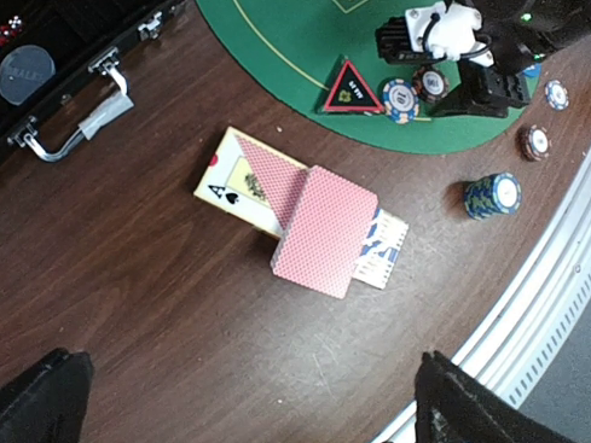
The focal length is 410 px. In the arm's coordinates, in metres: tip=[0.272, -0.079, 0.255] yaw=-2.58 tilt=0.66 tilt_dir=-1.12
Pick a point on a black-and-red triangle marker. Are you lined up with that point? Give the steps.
Black-and-red triangle marker: pixel (351, 95)
Going straight down, the gripper lands at: (220, 296)
Error right in the image ≈ 0.119 m
Error up in the image ≈ 0.182 m
Image right, in the arm's axes = (cos(yaw), sin(yaw)) = (cos(-2.58), sin(-2.58)) = (-0.846, -0.533)
Image up, in the arm's axes = (-sin(yaw), cos(yaw)) = (0.533, -0.846)
Move = error right × image right + error up × image up = 0.119 × (-0.846, -0.533) + 0.182 × (0.533, -0.846) = (-0.004, -0.217) m
Goal = tip + move = (0.272, -0.079) + (-0.004, -0.217) = (0.268, -0.296) m
Distance to move = √((-0.004)² + (-0.217)²) = 0.217 m
Lined up (within 0.02 m)? 0.217 ≥ 0.02, so no
